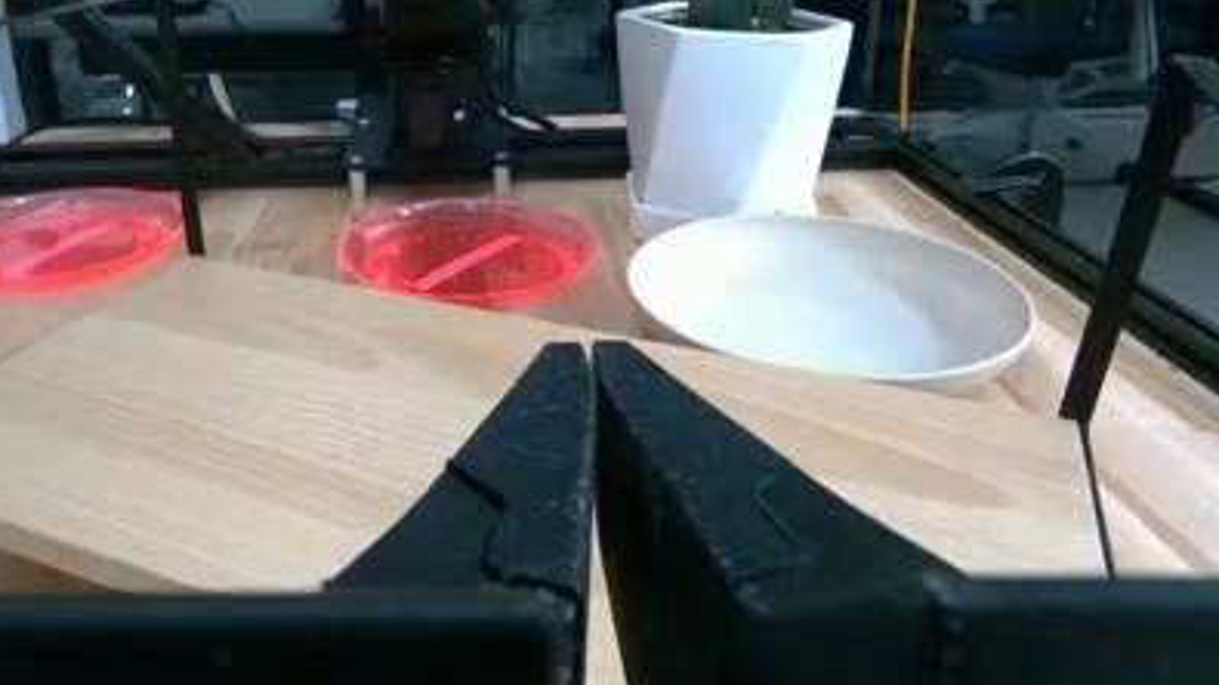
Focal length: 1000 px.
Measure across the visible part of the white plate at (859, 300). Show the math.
Real span ≈ 19.6 cm
Edges: (629, 262), (1031, 329)
Apparent span = √((1031 − 629)² + (329 − 262)²) = 408 px
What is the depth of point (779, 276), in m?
0.595
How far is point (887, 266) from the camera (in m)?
0.584
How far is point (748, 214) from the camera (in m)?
0.626
